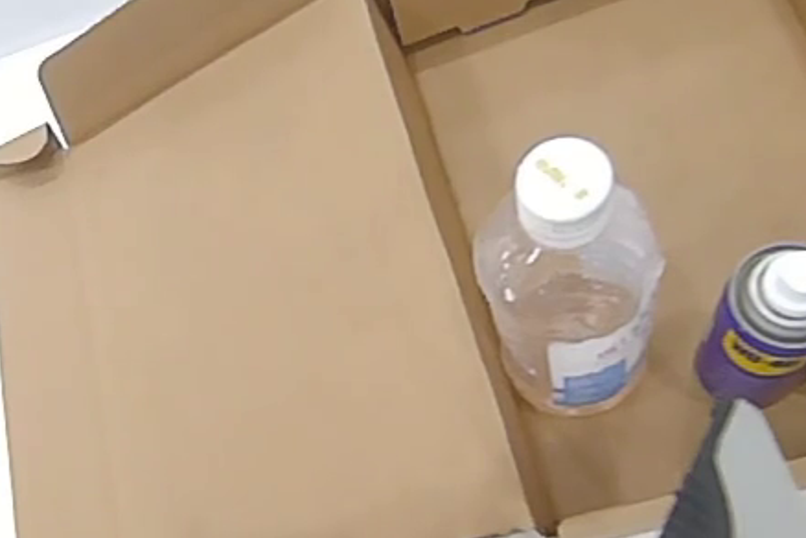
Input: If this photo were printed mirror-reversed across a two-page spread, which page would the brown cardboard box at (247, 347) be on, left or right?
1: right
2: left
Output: 1
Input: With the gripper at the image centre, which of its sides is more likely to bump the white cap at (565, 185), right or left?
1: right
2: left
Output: 1
